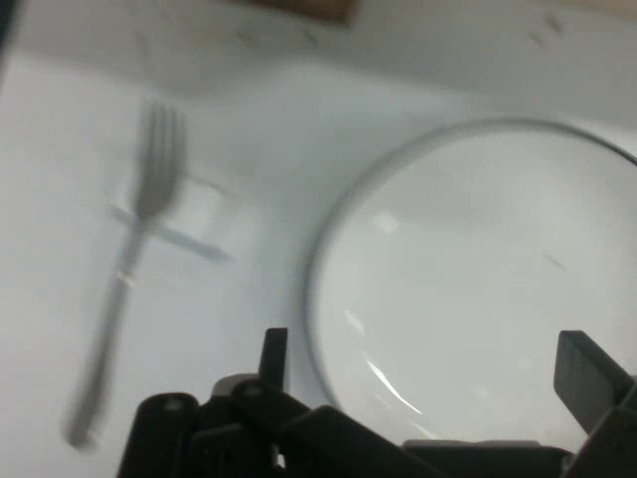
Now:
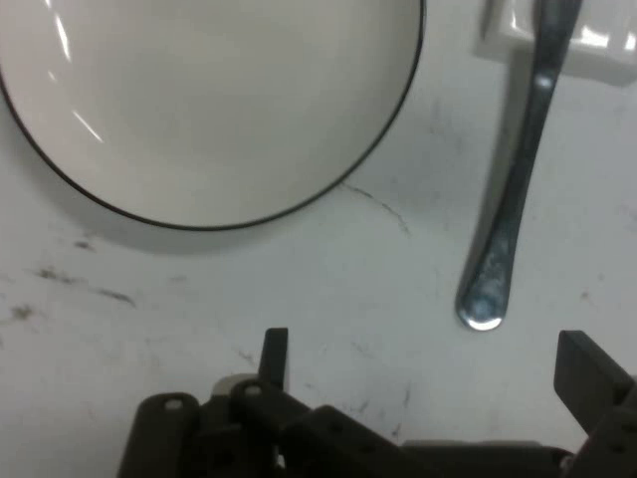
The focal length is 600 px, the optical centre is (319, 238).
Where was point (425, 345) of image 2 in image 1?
out of view
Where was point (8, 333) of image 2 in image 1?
out of view
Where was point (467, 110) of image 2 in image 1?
out of view
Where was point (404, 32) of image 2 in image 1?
out of view
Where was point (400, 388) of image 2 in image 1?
out of view
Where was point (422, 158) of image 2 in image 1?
out of view
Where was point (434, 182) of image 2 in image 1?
out of view
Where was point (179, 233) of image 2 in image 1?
out of view
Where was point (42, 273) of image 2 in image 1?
out of view
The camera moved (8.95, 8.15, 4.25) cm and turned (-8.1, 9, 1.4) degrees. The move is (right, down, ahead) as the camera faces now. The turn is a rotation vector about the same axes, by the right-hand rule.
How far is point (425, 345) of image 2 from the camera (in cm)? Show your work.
Match in image 1: out of view, so can't triangulate
Estimated depth ≈ 28.3 cm
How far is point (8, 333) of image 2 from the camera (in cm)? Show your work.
Match in image 1: out of view, so can't triangulate
Estimated depth ≈ 28.5 cm
